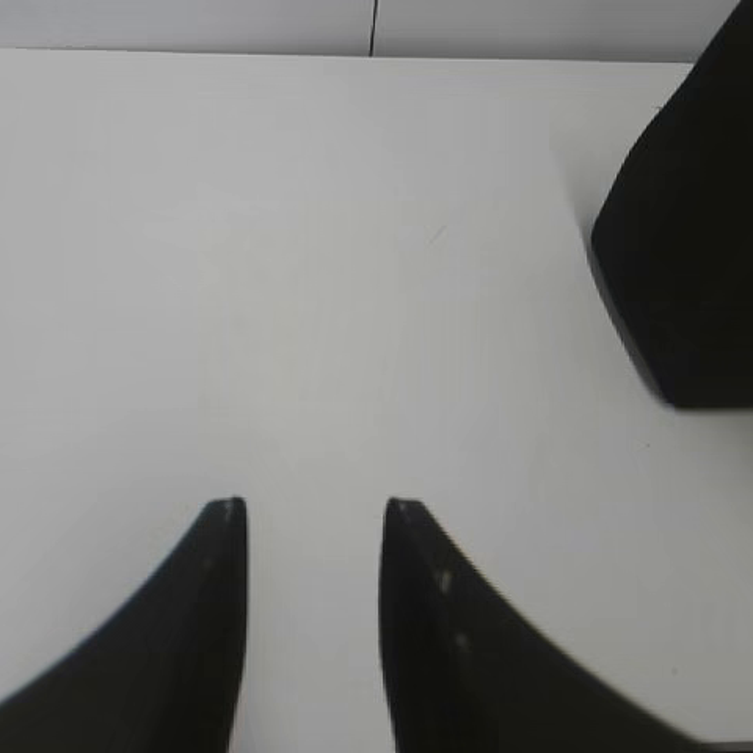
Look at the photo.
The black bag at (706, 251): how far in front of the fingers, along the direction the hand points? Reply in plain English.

About 10.4 inches.

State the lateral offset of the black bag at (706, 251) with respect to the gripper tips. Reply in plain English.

Estimate: 7.4 inches to the right.

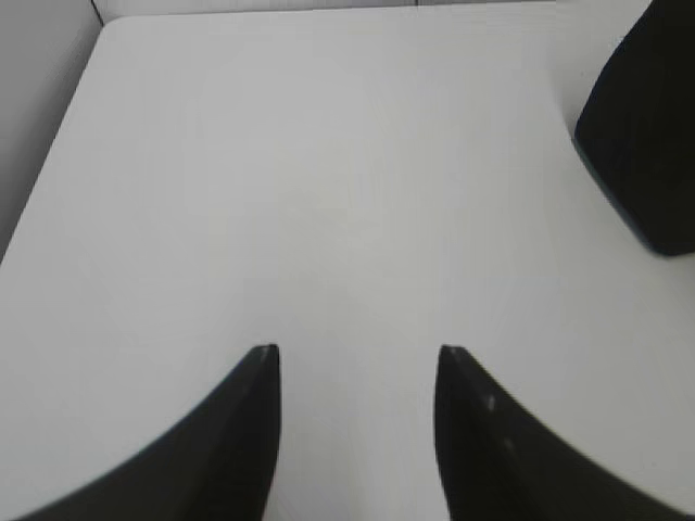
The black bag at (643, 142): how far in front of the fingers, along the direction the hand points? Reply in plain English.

About 10.5 inches.

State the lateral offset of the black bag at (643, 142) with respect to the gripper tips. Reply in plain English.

Estimate: 7.7 inches to the right.

